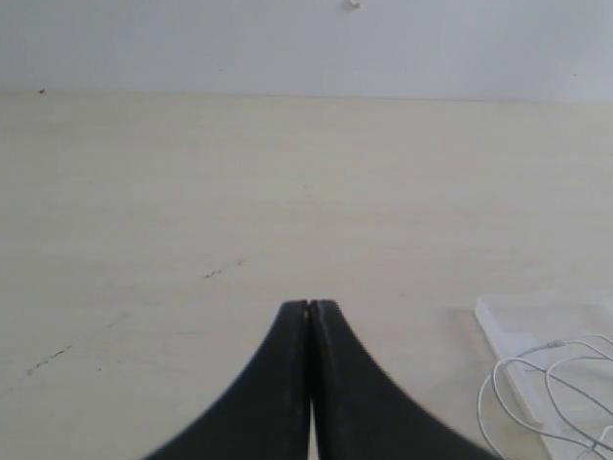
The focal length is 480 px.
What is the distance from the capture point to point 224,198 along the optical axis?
0.457 metres

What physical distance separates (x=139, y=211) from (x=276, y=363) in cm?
37.6

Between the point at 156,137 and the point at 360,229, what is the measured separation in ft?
0.873

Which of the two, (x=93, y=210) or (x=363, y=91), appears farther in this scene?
(x=363, y=91)

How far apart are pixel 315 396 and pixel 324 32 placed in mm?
587

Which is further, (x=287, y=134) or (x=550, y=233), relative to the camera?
(x=287, y=134)

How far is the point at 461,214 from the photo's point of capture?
0.465m

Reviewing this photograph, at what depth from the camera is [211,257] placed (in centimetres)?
39.1

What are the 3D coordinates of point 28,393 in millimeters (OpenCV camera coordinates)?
(-163, 96, 288)

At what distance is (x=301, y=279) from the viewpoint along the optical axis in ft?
1.242

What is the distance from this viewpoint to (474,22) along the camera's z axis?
0.623 m

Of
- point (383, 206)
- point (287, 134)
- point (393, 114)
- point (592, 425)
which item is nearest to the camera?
point (592, 425)

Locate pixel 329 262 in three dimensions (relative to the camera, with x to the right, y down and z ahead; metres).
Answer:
(0.019, 0.027, 0.396)

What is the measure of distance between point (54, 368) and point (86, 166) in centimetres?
24.6

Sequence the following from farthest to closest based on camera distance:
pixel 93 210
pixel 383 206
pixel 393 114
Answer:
pixel 393 114
pixel 383 206
pixel 93 210

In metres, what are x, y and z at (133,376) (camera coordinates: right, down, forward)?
(-0.107, 0.090, 0.302)

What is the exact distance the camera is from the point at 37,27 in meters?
0.576

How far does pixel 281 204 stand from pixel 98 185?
176 mm

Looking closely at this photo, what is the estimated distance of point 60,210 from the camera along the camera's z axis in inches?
16.79

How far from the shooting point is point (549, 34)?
25.30 inches

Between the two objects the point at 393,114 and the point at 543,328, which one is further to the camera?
the point at 393,114

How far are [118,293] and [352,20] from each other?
448 mm

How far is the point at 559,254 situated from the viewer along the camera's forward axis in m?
0.426
